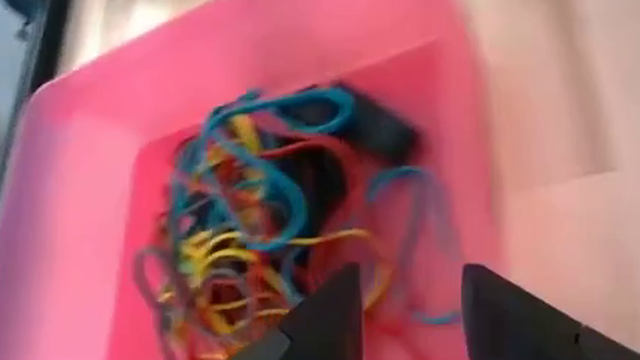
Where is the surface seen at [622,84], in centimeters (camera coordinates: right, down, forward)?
(11.5, -3.7, 17.4)

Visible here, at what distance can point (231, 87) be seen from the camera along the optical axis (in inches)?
10.92

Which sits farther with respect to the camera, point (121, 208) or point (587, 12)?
point (121, 208)

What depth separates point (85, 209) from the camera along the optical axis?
30.7cm

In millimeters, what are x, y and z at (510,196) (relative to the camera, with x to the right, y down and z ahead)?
(76, 6, 185)

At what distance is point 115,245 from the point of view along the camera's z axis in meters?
0.315

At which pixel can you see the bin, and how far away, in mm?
(112, 121), 317 mm

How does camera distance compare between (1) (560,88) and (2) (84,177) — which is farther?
(2) (84,177)

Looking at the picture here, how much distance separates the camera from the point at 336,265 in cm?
20.5

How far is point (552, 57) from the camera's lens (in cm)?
19.3

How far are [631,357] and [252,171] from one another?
174mm

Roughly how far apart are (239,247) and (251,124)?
0.185 ft

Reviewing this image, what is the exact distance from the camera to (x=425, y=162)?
8.28 inches

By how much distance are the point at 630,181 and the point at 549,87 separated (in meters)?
0.051

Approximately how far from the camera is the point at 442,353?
180 mm

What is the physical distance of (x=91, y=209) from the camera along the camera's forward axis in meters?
0.310

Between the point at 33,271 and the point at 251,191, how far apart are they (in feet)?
0.478

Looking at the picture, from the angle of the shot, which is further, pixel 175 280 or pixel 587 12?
pixel 175 280
